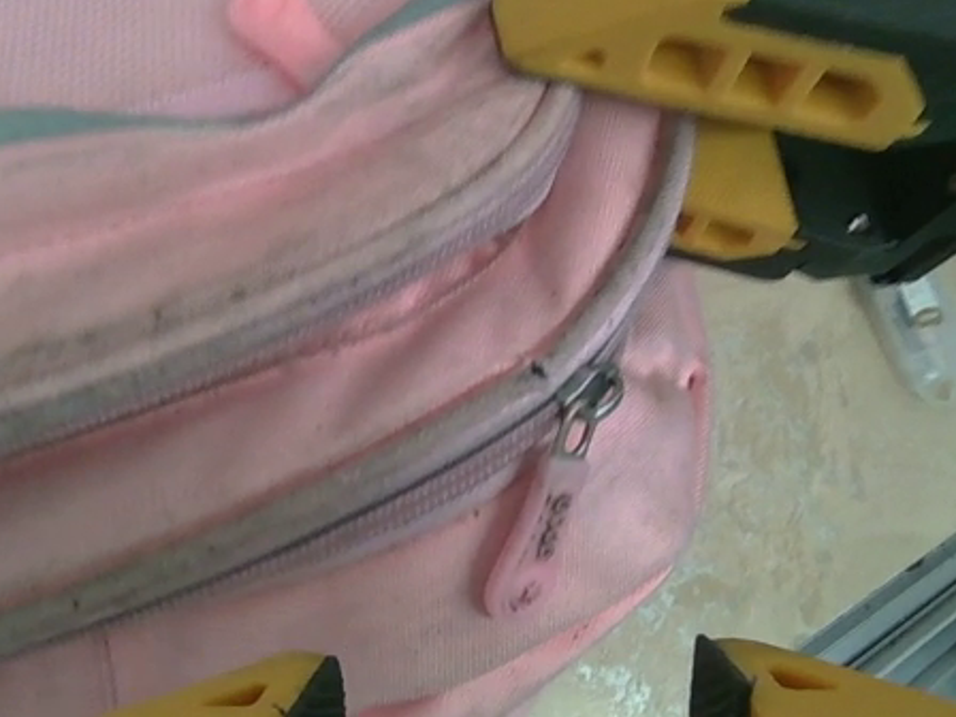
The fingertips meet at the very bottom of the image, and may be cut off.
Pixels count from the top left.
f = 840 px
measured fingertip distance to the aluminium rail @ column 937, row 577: 35.6 centimetres.
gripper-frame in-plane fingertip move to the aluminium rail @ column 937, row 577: 19.4 centimetres right, 17.7 centimetres down.
